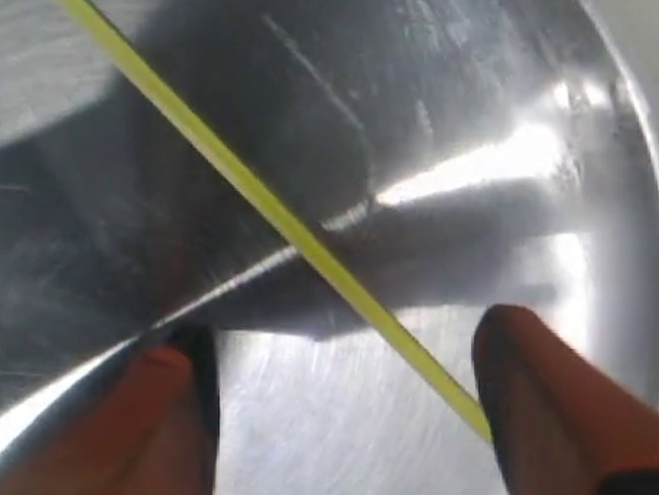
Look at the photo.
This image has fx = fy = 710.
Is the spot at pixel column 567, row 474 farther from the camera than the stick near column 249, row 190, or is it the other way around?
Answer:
Probably the stick near column 249, row 190.
